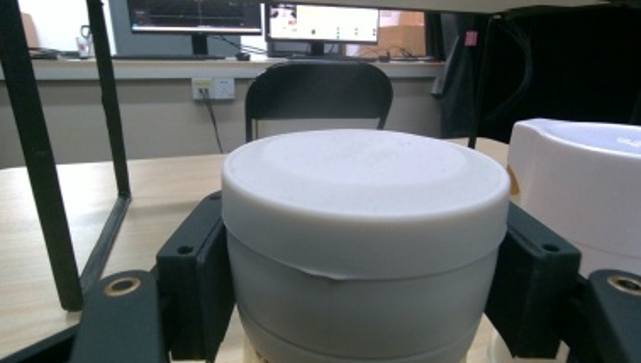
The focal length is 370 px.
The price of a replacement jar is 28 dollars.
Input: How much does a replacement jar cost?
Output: A replacement jar costs 28 dollars.
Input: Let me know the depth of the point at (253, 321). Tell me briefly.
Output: The depth is 0.073 metres.
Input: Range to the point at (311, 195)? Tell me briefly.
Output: The depth is 0.062 metres.
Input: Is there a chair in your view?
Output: Yes, there is.
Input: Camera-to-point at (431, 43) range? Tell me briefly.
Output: Roughly 2.109 metres from the viewpoint.
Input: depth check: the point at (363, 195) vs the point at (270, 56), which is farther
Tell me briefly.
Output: The farther one is the point at (270, 56).
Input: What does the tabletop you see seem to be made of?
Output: Light wood or wood laminate.
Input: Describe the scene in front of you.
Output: Your dark gripper jaws are on either side of a pale, round, lidded container above a light wooden table, with another whitish object to the right. Behind the table is a dark chair, and beyond it a desk holds two lit monitors. A black frame stands on the left.
